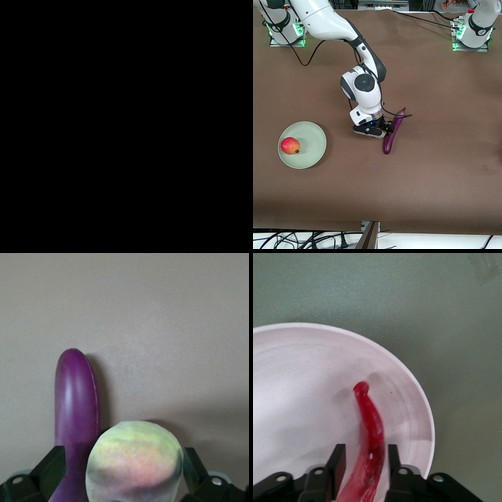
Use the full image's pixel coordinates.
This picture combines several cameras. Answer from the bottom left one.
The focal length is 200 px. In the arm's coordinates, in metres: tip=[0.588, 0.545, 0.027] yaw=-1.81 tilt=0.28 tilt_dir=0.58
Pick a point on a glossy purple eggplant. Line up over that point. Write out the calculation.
Glossy purple eggplant: pixel (77, 409)
Spot straight below the gripper: (126, 451)
Error right in the image ≈ -0.041 m
Error up in the image ≈ 0.035 m
Image right, in the arm's axes = (cos(yaw), sin(yaw)) = (cos(-1.81), sin(-1.81)) = (-0.237, -0.972)
Image up, in the arm's axes = (-sin(yaw), cos(yaw)) = (0.972, -0.237)
Move = error right × image right + error up × image up = -0.041 × (-0.237, -0.972) + 0.035 × (0.972, -0.237) = (0.044, 0.032) m
New position = tip + move = (0.588, 0.545) + (0.044, 0.032) = (0.632, 0.577) m
Length of the move = √(0.044² + 0.032²) = 0.054 m
Lined up to begin with (within 0.02 m)? 0.054 ≥ 0.02, so no
